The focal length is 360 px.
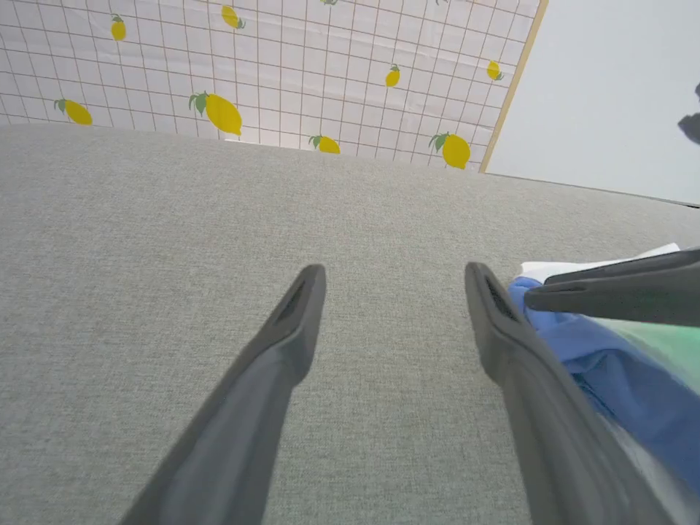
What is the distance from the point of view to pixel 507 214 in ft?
1.154

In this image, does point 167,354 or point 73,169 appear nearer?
point 167,354

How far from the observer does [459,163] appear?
37.14 inches

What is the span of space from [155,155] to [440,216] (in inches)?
11.19

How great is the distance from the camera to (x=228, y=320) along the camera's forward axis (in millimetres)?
214

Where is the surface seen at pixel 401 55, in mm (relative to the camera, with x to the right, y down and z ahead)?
(117, -471, 781)

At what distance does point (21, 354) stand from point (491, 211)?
1.197 ft

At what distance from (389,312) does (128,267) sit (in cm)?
16.8

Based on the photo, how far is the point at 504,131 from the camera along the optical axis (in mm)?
1055

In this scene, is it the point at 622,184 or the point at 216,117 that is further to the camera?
the point at 622,184

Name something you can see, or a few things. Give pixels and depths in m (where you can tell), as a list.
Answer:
- blue cloth [647,407]
- lemon-patterned sheet [246,66]: 0.805 m

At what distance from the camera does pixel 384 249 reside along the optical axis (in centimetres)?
27.7

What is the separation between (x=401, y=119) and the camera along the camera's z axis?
2.877ft

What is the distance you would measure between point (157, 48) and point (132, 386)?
0.861 meters

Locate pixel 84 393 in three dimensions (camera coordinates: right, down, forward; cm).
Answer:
(-12.5, 6.2, 17.8)

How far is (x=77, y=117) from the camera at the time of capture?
34.46 inches

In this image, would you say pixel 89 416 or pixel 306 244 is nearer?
pixel 89 416

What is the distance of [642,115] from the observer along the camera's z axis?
1.008 meters
